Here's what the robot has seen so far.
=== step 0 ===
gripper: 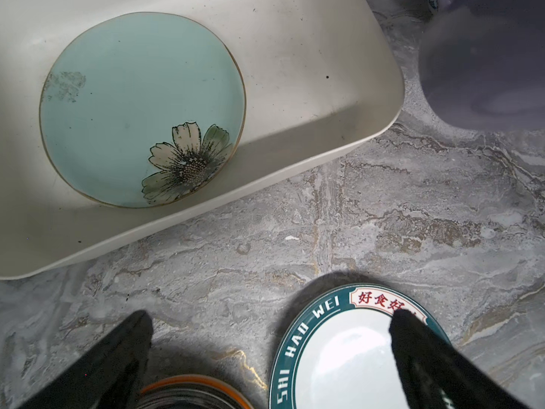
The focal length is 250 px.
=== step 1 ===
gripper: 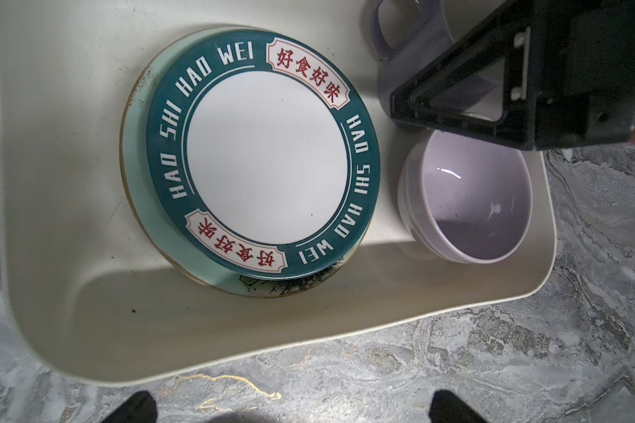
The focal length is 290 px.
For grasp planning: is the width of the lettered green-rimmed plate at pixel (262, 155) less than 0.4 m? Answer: yes
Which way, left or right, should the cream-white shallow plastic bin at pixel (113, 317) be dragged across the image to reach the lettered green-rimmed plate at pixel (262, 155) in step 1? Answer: right
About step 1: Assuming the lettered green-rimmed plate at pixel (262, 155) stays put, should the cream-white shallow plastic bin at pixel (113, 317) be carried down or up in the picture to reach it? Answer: up
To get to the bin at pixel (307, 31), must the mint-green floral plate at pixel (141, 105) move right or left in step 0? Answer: right
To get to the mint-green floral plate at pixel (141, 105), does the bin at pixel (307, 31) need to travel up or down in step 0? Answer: down
